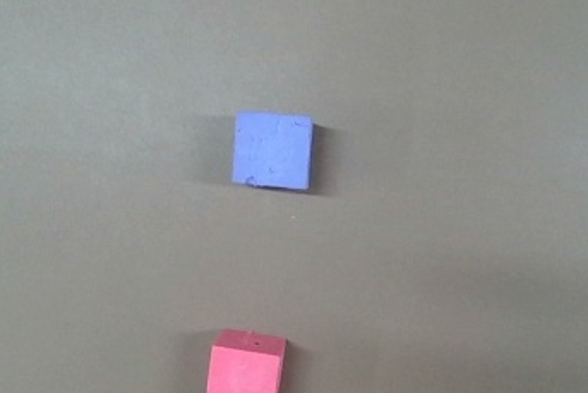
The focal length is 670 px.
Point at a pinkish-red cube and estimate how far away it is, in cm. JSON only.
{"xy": [246, 359], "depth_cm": 57.1}
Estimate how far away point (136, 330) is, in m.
0.629
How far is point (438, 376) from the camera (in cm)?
63.1
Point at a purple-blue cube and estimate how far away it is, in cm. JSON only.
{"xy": [273, 145], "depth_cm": 54.3}
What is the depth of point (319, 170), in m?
0.603
